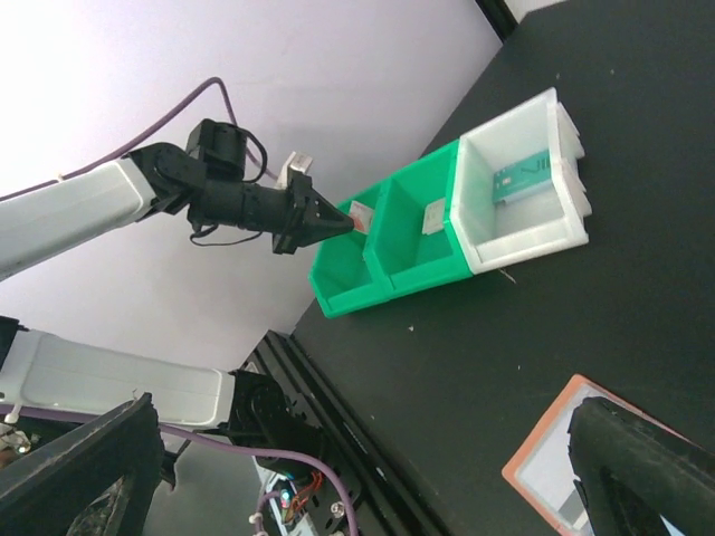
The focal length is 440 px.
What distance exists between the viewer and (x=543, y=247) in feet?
1.382

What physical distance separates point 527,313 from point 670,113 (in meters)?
0.252

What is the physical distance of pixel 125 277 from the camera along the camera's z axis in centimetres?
67.2

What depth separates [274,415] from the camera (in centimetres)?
46.3

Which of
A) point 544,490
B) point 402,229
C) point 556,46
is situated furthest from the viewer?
point 556,46

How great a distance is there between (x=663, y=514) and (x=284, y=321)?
763mm

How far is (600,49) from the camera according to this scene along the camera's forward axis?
57.6cm

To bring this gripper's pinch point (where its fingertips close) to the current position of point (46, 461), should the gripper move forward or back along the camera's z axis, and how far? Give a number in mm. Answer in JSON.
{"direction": "back", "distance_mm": 32}

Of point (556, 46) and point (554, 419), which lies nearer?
point (554, 419)

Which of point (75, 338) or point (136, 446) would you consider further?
point (75, 338)

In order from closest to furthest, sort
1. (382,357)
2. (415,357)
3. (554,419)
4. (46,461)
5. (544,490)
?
1. (46,461)
2. (544,490)
3. (554,419)
4. (415,357)
5. (382,357)

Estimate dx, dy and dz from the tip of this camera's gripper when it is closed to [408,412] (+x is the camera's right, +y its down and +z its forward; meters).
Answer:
(0.057, 0.120, 0.373)

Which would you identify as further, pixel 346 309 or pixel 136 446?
pixel 346 309

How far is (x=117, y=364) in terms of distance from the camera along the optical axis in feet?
1.255

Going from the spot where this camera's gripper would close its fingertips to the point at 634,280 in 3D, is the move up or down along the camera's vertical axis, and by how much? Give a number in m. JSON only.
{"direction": "up", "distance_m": 0.023}

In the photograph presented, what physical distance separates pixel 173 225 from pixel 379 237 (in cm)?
33.7

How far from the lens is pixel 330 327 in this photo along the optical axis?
2.190ft

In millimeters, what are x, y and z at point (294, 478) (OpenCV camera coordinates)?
(-66, 235, 488)

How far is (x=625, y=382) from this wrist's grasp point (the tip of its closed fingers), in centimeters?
31.9

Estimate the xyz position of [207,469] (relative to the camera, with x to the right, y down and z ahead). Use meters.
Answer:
(-0.230, 0.317, 0.687)

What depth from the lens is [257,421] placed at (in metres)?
0.450

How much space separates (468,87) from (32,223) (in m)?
0.754

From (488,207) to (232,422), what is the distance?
1.233ft

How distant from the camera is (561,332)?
393 millimetres

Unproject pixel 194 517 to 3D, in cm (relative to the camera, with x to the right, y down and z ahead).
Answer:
(-23.3, 36.6, 63.8)

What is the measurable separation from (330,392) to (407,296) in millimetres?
164

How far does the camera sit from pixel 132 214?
43.3cm
